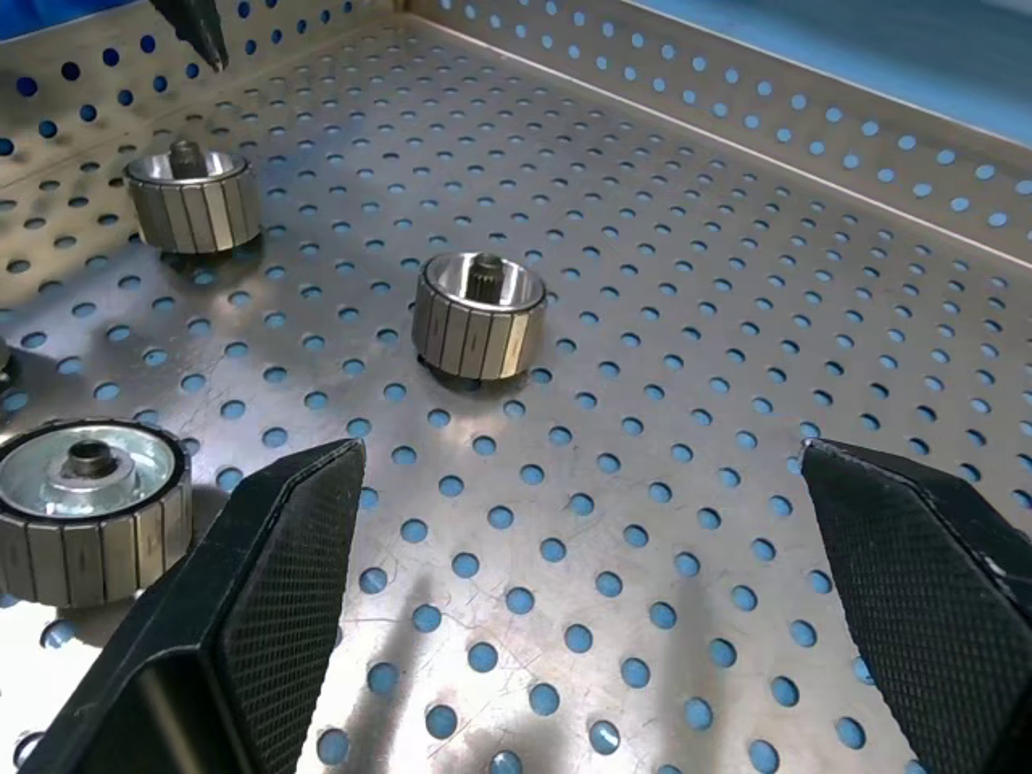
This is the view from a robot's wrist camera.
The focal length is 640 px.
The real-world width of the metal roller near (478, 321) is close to 4 cm.
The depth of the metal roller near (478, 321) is 17 cm.
